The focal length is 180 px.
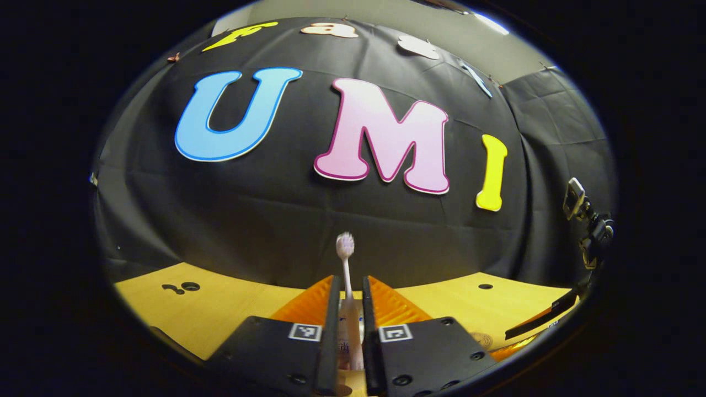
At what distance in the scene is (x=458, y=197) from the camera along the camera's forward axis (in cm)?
45.1

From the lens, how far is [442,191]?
43.2 centimetres

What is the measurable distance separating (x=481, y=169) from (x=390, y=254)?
1.429ft

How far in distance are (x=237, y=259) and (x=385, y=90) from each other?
0.622m

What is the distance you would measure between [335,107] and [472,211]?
0.519m

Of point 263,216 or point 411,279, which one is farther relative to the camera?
point 411,279

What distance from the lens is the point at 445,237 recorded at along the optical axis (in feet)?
1.515

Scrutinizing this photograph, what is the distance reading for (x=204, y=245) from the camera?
1.057ft

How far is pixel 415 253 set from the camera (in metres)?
0.446

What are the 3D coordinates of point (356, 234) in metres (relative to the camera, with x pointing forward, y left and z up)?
(0.399, -0.008, -0.081)

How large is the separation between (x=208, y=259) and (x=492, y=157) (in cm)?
97.1

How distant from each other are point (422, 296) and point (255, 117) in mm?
660

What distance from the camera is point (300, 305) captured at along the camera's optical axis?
0.083m

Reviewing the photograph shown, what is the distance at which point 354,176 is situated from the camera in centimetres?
37.4

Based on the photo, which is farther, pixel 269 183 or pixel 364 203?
pixel 364 203

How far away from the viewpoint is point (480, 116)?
452mm

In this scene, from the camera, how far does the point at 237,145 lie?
29.9 centimetres

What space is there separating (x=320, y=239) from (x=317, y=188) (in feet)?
0.424

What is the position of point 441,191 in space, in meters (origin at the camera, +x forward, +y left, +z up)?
(0.431, -0.238, 0.034)

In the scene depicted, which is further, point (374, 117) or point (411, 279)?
point (411, 279)

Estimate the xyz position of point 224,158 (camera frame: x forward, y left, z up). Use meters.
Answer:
(0.296, 0.275, 0.108)
